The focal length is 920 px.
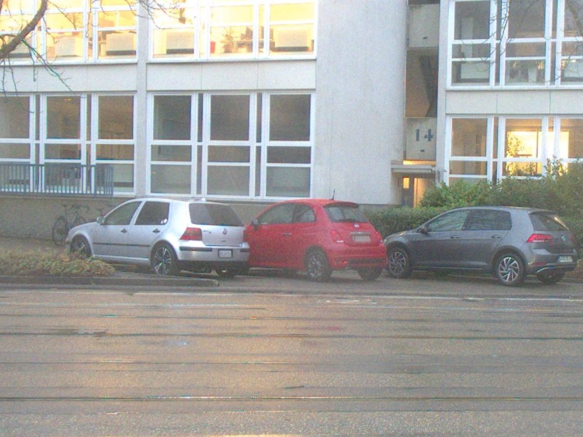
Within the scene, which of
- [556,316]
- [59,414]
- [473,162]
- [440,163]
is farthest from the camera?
[473,162]

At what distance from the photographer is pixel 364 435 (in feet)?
19.8

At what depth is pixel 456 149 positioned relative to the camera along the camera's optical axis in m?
32.3

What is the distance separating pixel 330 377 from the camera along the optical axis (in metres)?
7.74

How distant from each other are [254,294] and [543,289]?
207 inches

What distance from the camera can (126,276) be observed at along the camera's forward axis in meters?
16.5

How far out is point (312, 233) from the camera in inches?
684

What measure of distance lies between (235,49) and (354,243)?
1147cm

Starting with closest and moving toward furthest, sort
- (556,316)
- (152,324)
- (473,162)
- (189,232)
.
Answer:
1. (152,324)
2. (556,316)
3. (189,232)
4. (473,162)

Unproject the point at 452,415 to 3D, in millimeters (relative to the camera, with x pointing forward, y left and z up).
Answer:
(6444, -1136, -1331)

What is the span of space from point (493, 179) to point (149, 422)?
25.4 m

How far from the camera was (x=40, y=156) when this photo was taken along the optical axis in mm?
28446

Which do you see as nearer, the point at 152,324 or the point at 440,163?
the point at 152,324

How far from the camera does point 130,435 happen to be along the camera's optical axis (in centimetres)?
597

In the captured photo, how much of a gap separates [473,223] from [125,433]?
12.7 metres

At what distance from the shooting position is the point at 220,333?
10.3 m

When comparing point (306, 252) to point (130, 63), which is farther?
point (130, 63)

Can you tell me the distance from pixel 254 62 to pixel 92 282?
11855 millimetres

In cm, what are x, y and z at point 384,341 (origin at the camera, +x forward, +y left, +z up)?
(961, -98, -123)

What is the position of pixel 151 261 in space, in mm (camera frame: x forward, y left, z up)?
(17106, 2558, -753)

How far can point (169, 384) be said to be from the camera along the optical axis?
7.43 m

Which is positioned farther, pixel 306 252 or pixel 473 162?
pixel 473 162

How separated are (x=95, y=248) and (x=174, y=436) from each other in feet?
40.9
